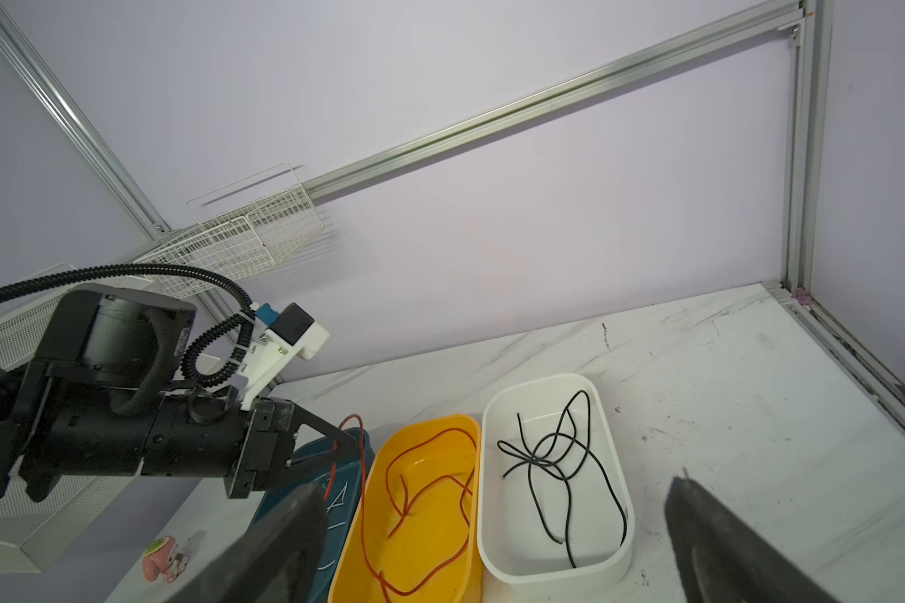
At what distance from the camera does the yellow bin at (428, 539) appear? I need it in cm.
46.1 centimetres
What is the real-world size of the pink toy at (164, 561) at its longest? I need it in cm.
6.3 centimetres
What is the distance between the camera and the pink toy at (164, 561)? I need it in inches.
21.1 inches
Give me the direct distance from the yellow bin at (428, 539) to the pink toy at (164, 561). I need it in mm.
422 millimetres
